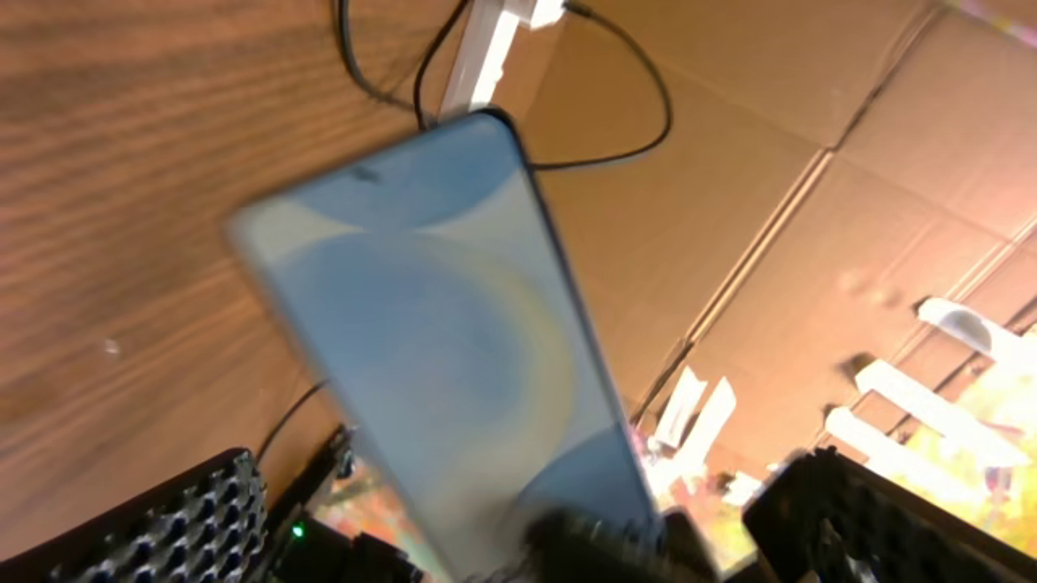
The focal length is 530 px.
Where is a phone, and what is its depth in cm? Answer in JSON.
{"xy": [401, 251], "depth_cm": 13.9}
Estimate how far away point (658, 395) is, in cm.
102.3
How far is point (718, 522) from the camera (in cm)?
111.4
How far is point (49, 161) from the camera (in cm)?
14.8
